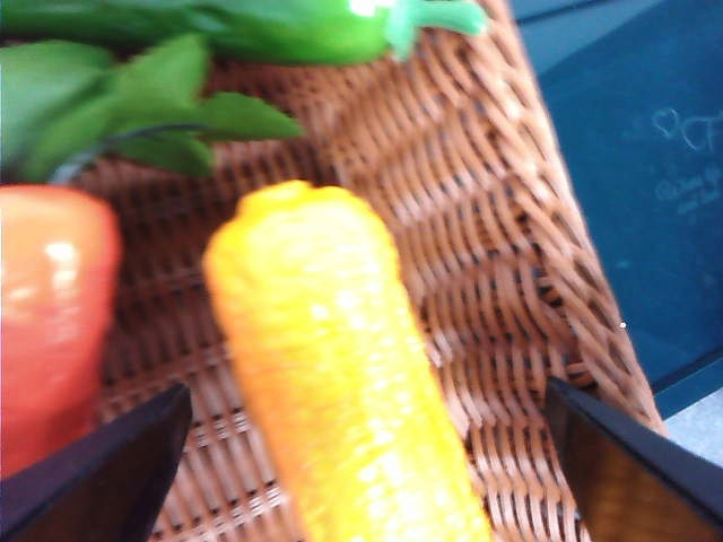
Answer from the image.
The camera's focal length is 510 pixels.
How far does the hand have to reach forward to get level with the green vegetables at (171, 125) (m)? around 0.028 m
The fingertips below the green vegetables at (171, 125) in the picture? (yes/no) yes
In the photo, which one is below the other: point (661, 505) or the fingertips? point (661, 505)
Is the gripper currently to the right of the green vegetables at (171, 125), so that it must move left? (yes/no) yes
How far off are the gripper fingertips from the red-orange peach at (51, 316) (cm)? around 7.3 cm
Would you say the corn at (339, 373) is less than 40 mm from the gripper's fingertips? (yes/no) yes
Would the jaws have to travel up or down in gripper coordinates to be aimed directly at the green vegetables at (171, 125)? up
